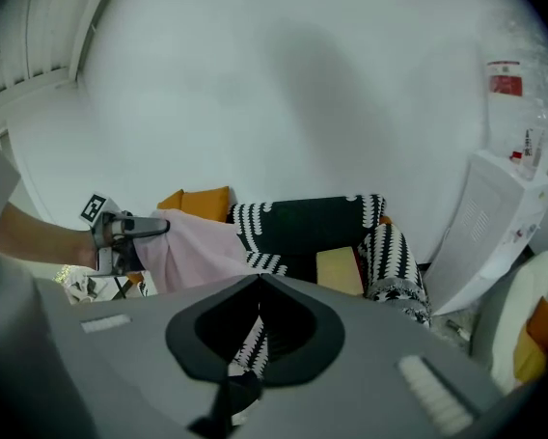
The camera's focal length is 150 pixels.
what is distance of point [164, 97] to the camera
Report lengths in metres.
It's roughly 0.560 metres from the lens.

I'd like the distance from the camera to the sofa @ [303, 216]. Report lengths in metres.
Looks like 0.762 metres.

What's the z-distance of point [362, 265] from the camera in metres?
Looks like 0.722 metres.

